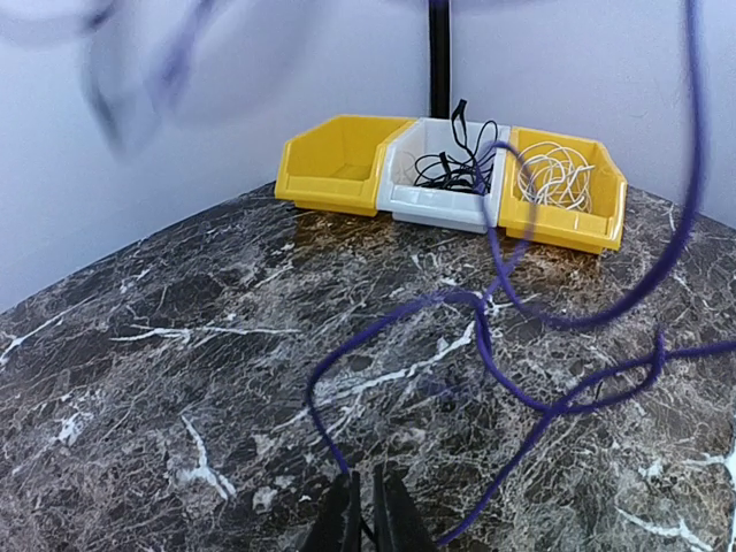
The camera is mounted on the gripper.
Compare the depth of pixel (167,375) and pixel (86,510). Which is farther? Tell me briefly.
The farther one is pixel (167,375).
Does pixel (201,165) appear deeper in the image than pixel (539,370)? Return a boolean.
true
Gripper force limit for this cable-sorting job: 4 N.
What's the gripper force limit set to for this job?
4 N.
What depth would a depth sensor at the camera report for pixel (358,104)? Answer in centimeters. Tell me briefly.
Close to 63.5 centimetres.
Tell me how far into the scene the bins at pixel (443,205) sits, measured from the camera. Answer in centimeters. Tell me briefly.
Approximately 36.8 centimetres.
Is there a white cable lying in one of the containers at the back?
Yes, a white cable is coiled in the container on the right.
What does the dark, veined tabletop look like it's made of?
It looks like dark marble with pale veins, or a surface printed to look like it.
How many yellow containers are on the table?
Two.
